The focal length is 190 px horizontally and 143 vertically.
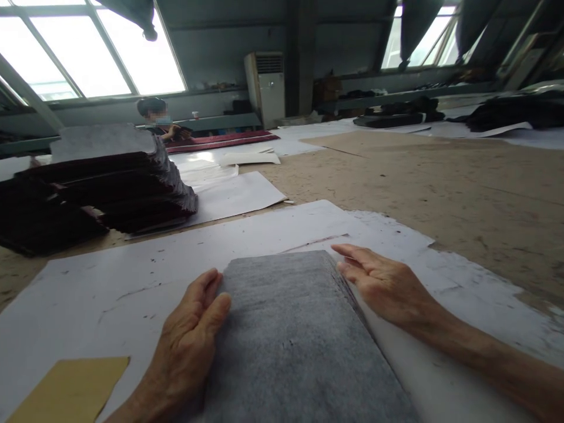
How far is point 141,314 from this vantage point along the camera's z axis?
0.733 ft

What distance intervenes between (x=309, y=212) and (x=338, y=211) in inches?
2.35

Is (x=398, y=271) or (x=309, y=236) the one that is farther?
(x=309, y=236)

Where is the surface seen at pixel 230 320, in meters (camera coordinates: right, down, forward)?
(-0.058, 0.161, 0.204)

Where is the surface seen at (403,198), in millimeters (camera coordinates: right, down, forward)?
(263, -37, 448)

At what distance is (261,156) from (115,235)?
62.8cm

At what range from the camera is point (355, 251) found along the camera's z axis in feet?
0.765

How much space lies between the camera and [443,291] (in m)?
0.246

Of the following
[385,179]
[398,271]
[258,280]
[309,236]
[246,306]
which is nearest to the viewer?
[398,271]

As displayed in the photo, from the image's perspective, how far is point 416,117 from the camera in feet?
3.875

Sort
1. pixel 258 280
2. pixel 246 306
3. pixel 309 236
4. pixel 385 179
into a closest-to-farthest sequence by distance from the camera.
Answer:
1. pixel 246 306
2. pixel 258 280
3. pixel 309 236
4. pixel 385 179

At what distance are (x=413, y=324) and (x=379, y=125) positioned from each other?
136.0 centimetres

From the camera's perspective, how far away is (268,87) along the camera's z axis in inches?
136.19

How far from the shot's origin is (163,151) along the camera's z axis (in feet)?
1.090

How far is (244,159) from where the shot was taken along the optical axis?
30.47 inches

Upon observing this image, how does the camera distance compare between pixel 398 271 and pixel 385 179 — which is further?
pixel 385 179

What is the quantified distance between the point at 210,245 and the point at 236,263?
79mm

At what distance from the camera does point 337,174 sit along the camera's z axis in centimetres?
60.5

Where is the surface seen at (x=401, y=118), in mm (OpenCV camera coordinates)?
(690, -726, 1195)

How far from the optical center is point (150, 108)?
118.1cm

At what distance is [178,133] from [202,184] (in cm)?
109.6

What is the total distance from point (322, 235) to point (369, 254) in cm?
12.8

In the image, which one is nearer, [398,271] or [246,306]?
[398,271]
